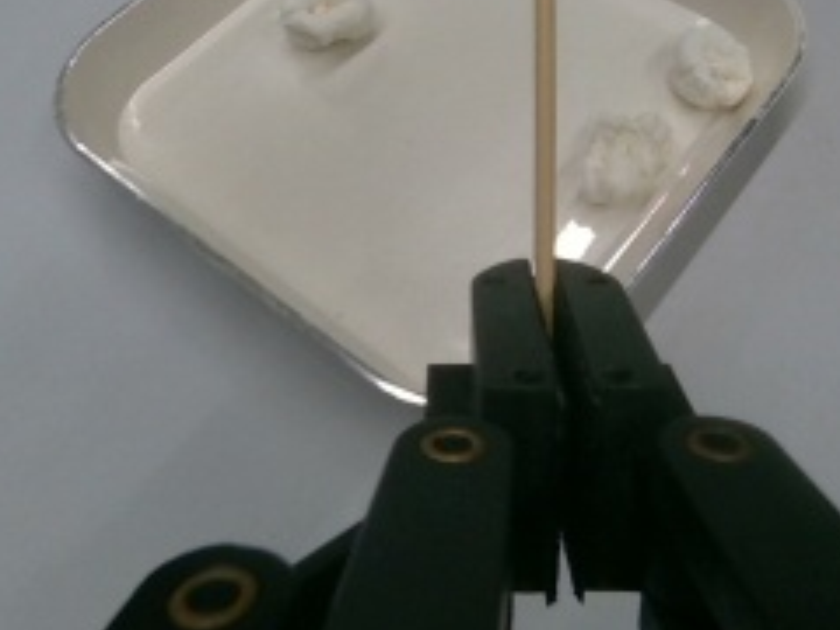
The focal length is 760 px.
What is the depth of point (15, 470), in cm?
16.3
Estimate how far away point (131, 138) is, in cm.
20.1
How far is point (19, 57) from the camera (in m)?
0.22
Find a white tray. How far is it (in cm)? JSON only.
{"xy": [330, 162], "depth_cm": 19.7}
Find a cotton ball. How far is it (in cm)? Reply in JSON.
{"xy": [712, 64], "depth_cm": 19.4}
